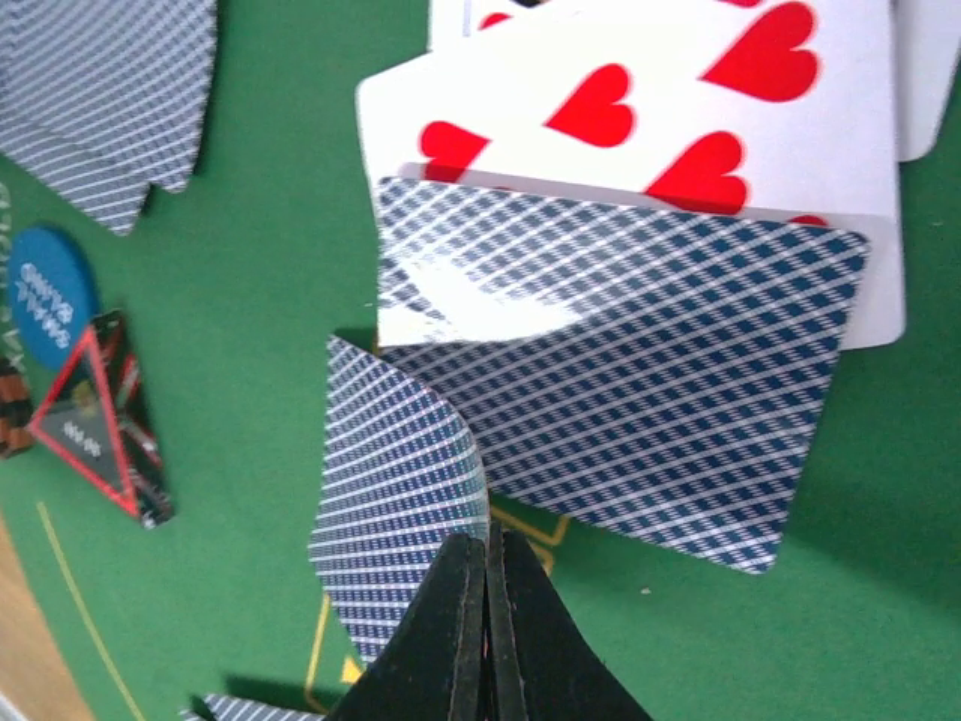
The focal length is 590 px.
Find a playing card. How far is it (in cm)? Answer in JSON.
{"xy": [732, 108], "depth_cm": 8.9}
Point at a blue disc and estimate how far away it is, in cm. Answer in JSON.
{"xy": [51, 293], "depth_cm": 19.0}
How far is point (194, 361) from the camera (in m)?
0.169
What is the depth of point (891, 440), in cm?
9.2
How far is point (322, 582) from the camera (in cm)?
15.5
